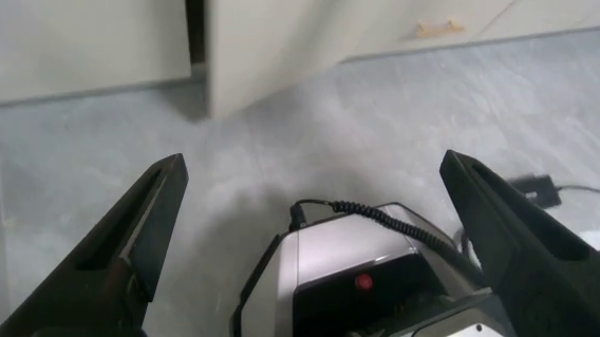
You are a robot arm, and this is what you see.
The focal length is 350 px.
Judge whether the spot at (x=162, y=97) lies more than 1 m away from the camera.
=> no
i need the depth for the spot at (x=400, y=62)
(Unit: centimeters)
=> 104.7
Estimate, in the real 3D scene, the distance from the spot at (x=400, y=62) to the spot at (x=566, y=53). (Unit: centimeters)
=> 69.5
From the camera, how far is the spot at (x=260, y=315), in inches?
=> 20.3
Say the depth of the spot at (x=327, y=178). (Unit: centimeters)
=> 87.3
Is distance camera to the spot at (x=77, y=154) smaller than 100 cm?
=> yes
